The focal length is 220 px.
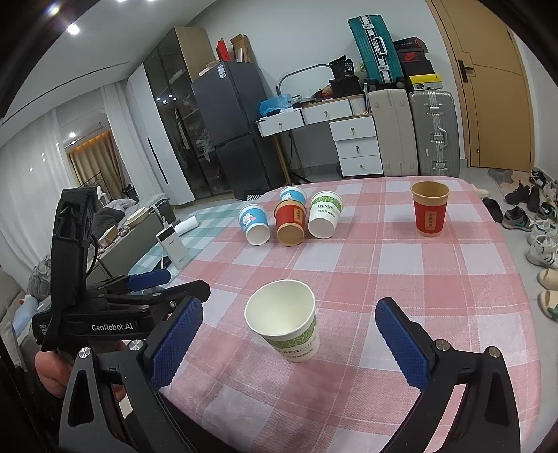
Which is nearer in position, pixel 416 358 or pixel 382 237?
pixel 416 358

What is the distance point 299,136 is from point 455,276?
7.472 feet

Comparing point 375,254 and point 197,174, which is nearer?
point 375,254

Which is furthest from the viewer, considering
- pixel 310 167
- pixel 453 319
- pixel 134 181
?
pixel 134 181

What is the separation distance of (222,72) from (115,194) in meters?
3.831

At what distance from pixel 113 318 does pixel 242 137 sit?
2.090 meters

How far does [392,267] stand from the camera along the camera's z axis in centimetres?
31.2

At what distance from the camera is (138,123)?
2.320m

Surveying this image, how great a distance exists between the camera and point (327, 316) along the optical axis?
0.279 meters

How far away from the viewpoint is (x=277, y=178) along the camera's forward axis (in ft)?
7.192

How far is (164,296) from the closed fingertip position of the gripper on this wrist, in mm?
94

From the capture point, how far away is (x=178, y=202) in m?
3.040

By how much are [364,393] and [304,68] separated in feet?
7.714

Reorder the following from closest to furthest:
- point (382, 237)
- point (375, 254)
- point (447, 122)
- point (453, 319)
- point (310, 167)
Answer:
1. point (453, 319)
2. point (375, 254)
3. point (382, 237)
4. point (447, 122)
5. point (310, 167)

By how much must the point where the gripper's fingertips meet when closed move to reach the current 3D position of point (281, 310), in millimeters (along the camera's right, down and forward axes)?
(-9, 46, 116)

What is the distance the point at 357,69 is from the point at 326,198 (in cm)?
170.1

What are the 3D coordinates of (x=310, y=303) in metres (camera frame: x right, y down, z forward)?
(0.023, 0.065, 0.217)

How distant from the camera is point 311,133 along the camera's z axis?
6.878 feet

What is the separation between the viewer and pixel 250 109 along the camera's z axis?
1764 millimetres

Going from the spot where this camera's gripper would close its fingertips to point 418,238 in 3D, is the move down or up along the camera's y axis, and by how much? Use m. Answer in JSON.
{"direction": "up", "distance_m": 0.041}

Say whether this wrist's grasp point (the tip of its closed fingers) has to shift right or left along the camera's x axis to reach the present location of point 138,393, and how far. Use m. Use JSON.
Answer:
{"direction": "left", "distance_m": 0.047}

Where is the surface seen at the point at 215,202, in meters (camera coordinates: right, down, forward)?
(-0.922, -0.493, 2.581)

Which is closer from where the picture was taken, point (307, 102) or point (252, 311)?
point (252, 311)

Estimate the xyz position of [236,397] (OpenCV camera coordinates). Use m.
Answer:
(-0.064, 0.193, 0.207)

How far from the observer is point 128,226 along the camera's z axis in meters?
1.020

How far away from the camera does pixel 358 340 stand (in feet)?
0.763

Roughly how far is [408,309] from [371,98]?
1587 millimetres
